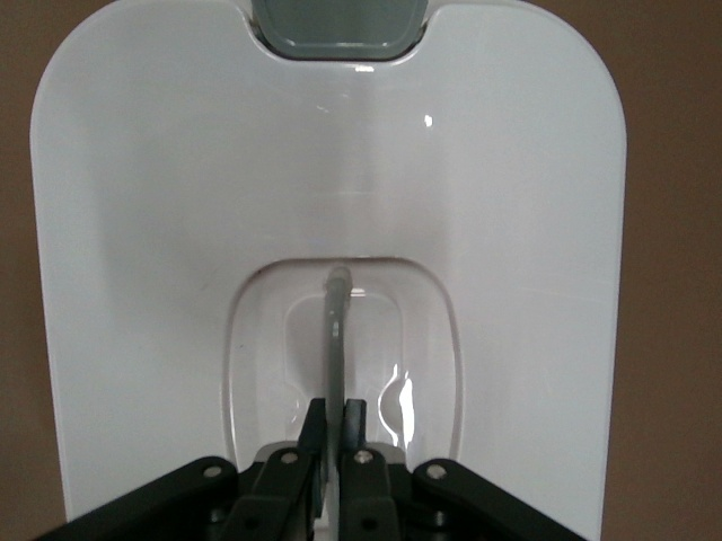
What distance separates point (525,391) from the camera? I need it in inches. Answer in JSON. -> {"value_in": 7.3}
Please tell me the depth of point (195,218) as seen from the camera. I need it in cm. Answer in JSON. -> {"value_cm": 17.6}
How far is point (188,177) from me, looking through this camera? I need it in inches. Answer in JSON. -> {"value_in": 6.8}
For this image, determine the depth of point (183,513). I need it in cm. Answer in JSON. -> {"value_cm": 10.0}
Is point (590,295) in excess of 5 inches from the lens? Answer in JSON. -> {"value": true}
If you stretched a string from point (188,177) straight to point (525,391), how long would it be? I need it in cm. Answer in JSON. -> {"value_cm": 16.4}
